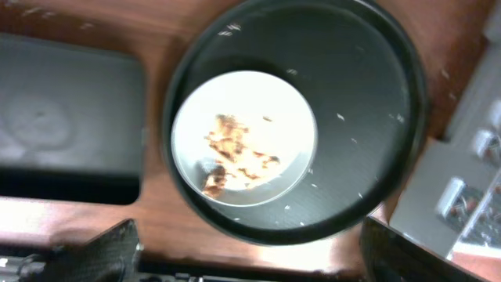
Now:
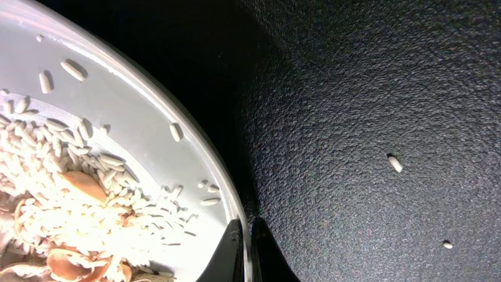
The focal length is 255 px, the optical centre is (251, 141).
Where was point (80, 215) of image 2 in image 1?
[265, 135]
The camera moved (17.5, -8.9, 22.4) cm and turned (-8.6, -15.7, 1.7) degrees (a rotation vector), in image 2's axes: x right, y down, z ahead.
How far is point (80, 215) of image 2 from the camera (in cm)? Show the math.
Same point in image 1: (265, 135)
Lens distortion: small
With the camera's turn undone = (265, 135) rotated by (8.6, 15.7, -1.7) degrees = (338, 93)
Parallax in x = 338 - 80 = 258 px
Pixels from centre = 338 - 251 = 87 px
Depth = (focal length * move right - pixels from centre * move ahead) / parallax = (255 * 17.5 - 87 * 22.4) / 258 = (4462.5 - 1948.8) / 258 = 2513.7 / 258 = 9.7 cm
